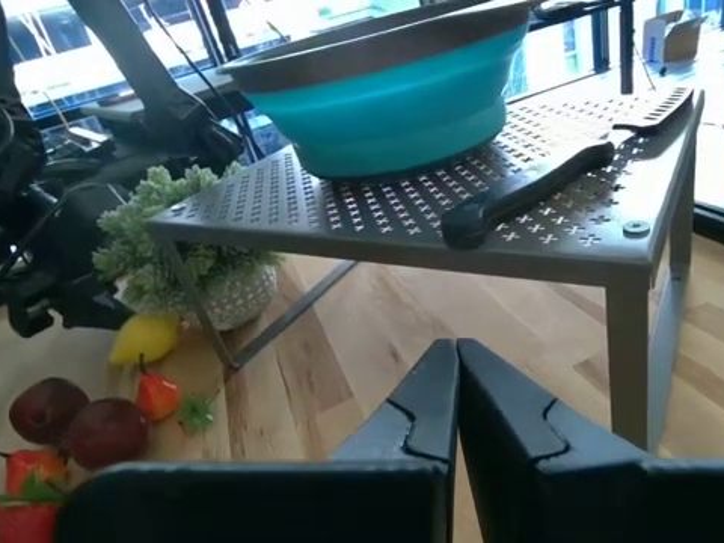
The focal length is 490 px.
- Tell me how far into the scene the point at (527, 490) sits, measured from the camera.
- ~59 millimeters.
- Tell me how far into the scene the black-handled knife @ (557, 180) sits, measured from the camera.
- ~216 millimeters.
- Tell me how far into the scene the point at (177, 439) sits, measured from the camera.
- ~357 millimeters.
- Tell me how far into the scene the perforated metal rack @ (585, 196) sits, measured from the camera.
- ~207 millimeters.
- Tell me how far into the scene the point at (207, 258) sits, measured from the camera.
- ~387 millimeters.
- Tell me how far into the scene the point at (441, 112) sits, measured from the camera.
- ~250 millimeters.
